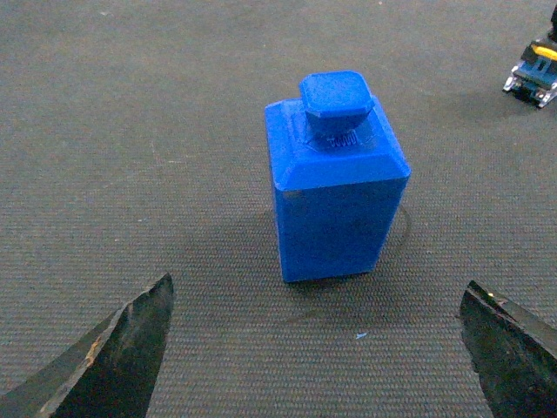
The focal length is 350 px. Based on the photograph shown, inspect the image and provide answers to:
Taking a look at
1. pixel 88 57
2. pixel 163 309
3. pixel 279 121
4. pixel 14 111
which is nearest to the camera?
pixel 163 309

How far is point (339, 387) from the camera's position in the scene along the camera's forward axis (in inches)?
5.82

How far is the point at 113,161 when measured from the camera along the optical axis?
23.4 centimetres

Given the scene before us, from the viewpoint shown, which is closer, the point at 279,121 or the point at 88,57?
the point at 279,121

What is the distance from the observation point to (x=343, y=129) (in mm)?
119

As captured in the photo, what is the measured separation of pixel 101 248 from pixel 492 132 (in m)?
0.264

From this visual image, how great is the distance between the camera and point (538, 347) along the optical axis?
72 millimetres

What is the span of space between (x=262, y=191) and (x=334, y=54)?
0.592 feet

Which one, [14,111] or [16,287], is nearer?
[16,287]

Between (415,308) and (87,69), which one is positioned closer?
(415,308)

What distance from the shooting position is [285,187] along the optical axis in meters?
0.118

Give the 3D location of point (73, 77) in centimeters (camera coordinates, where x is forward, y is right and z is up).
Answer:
(30.1, -18.6, 12.2)

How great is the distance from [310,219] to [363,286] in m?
0.062

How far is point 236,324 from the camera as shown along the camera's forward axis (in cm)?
16.5

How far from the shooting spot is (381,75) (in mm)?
295

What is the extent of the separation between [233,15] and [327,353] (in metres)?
0.366

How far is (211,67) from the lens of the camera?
0.310 m

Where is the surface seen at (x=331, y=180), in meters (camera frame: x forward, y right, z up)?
(0.119, 0.014, 0.013)

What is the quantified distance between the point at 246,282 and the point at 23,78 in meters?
0.285

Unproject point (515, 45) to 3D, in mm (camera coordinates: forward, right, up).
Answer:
(326, 211, 161)

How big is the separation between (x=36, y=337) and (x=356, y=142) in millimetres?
167

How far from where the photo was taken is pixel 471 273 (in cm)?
18.1

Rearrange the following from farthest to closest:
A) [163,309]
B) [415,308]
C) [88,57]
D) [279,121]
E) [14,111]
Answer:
1. [88,57]
2. [14,111]
3. [415,308]
4. [279,121]
5. [163,309]
